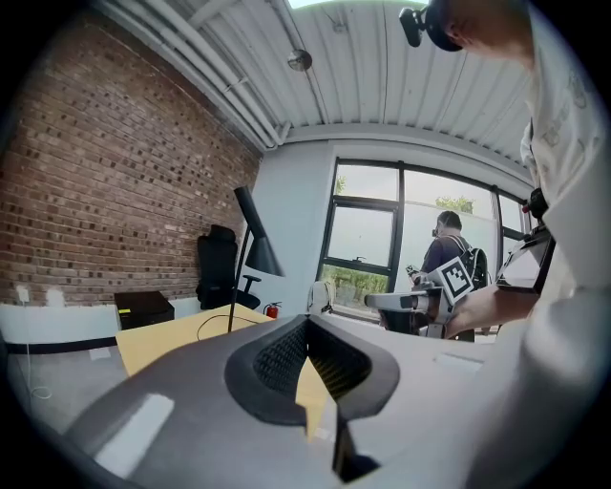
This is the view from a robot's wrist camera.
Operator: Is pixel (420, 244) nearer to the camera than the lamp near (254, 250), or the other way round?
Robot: lamp near (254, 250)
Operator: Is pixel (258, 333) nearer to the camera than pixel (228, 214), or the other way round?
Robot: pixel (258, 333)
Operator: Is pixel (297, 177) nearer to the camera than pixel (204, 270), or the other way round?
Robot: pixel (204, 270)
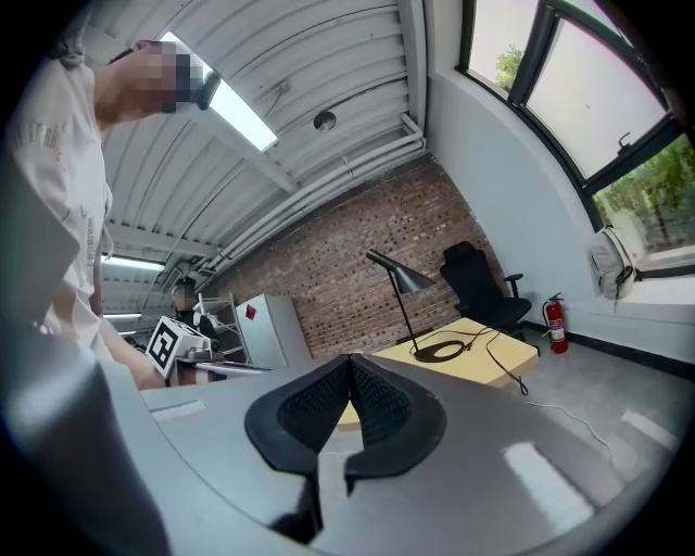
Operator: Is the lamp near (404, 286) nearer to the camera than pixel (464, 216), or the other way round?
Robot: lamp near (404, 286)
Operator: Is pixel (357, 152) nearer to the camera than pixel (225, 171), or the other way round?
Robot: pixel (225, 171)
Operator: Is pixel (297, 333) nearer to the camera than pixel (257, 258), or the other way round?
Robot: pixel (297, 333)
